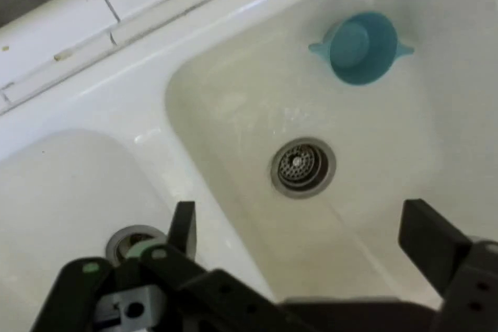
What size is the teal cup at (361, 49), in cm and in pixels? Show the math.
True span ~ 9.1 cm
Edge pixels: (340, 23), (382, 75)
Span in the image = sqrt((382 - 340)**2 + (75 - 23)**2) = 67 px
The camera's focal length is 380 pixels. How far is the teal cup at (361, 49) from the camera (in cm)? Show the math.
Distance from the camera = focal length * true span / span in the image = 380 * 9.1 / 67 = 51.6 cm
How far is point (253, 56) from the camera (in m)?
0.55
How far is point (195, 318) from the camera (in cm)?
9.3
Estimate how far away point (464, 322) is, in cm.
7.8
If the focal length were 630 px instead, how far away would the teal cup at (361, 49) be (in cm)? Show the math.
Distance from the camera = focal length * true span / span in the image = 630 * 9.1 / 67 = 85.6 cm
